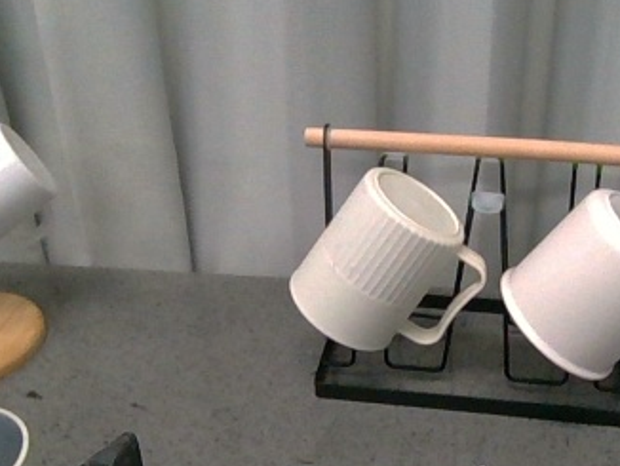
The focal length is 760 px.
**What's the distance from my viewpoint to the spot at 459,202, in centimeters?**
54.2

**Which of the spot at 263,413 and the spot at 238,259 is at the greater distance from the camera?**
spot at 238,259

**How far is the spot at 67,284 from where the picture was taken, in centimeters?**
70.3

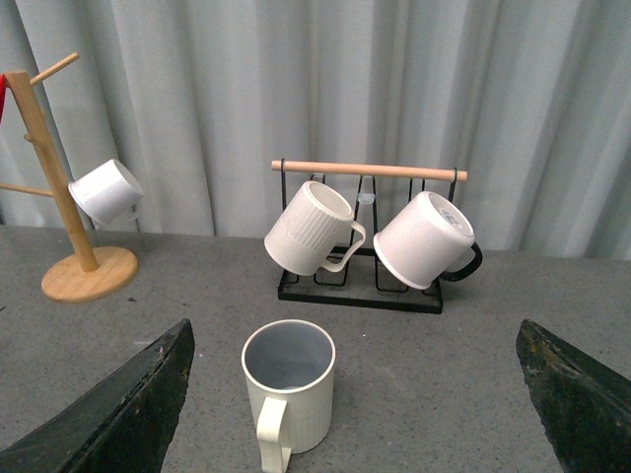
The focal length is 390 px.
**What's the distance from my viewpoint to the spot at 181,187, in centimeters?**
65.3

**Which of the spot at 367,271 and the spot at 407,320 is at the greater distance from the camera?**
spot at 367,271

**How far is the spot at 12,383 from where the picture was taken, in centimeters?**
42.8

